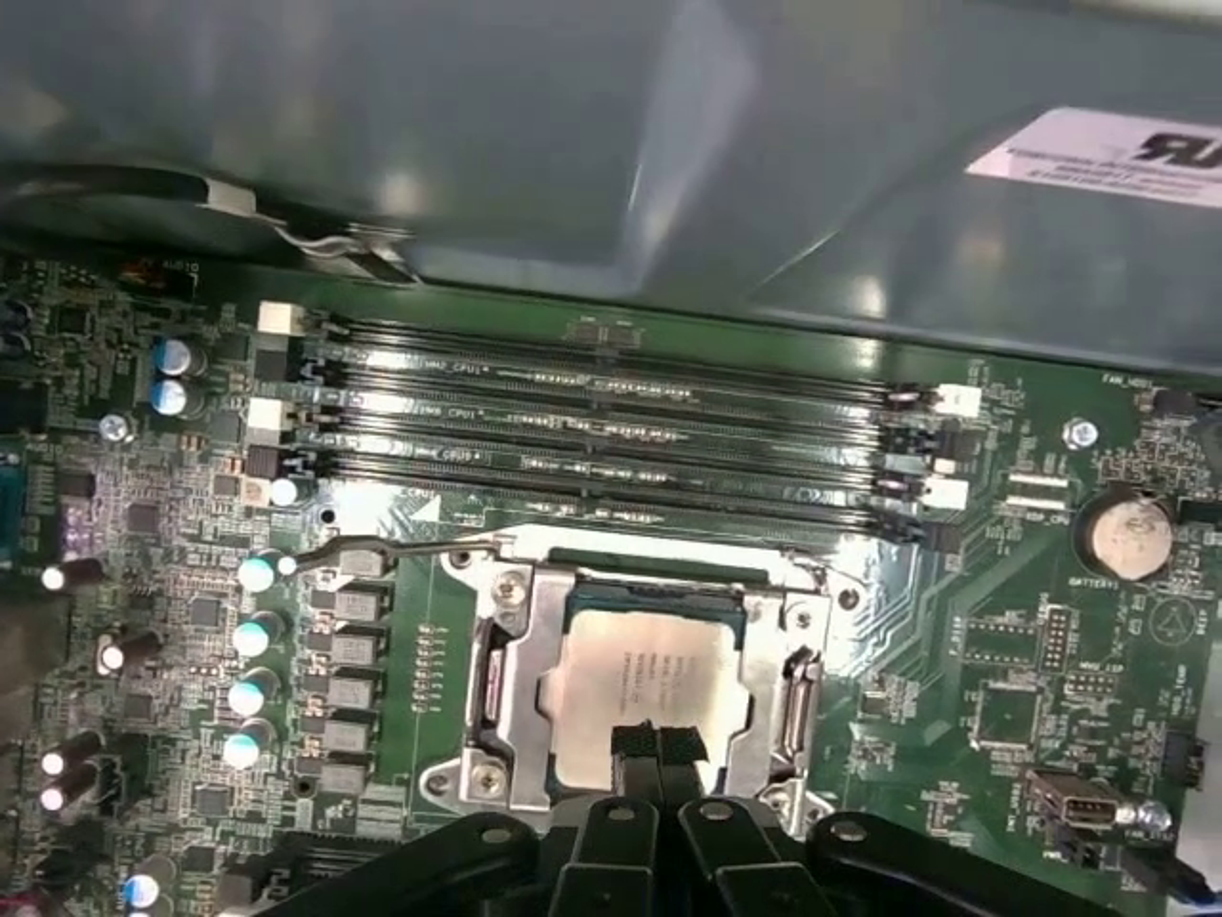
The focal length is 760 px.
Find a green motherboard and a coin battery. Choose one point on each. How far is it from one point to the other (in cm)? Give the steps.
Green motherboard: at (172, 629), depth ≈ 18.0 cm
Coin battery: at (1121, 535), depth ≈ 18.2 cm
Offset across the image ≈ 23.1 cm
Depth offset = 18.2 - 18.0 = 0.2 cm
Total distance = √(offset across the image² + depth offset²) = √(23.1² + 0.2²) = 23.1 cm
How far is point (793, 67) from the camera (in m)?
0.065
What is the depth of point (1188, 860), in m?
0.198
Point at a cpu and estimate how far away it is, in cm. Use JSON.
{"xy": [642, 673], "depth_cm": 17.7}
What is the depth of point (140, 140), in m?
0.110
